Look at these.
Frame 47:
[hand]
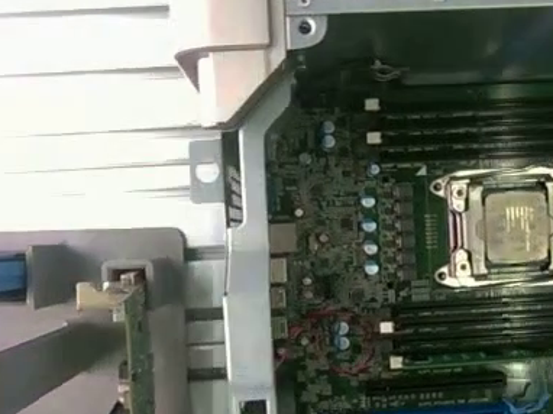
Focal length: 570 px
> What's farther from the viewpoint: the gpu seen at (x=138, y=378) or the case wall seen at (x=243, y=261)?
The gpu.
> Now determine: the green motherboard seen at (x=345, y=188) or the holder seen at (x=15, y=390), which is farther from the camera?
The green motherboard.
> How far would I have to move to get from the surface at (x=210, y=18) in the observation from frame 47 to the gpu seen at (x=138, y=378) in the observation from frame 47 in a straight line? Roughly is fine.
0.19 meters.
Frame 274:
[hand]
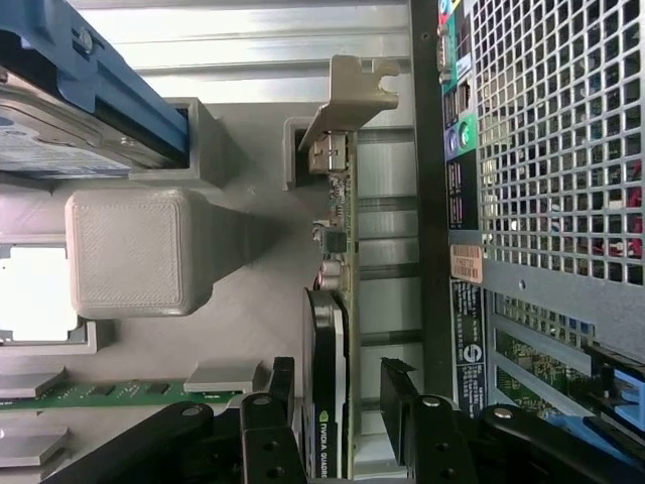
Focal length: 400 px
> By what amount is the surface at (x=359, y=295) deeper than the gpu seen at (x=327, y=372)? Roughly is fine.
0.08 meters.
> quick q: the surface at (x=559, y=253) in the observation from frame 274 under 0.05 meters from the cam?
No.
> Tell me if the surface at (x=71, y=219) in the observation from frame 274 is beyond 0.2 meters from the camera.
No.
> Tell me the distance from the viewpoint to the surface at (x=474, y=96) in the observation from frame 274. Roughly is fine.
0.18 meters.
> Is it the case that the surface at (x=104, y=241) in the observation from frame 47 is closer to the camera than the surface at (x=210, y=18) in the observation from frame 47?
No.
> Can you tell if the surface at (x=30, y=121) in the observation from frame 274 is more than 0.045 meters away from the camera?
Yes.
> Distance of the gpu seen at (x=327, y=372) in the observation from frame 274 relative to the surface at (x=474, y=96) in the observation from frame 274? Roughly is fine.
0.13 meters.
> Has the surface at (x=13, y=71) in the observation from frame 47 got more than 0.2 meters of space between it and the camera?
Yes.
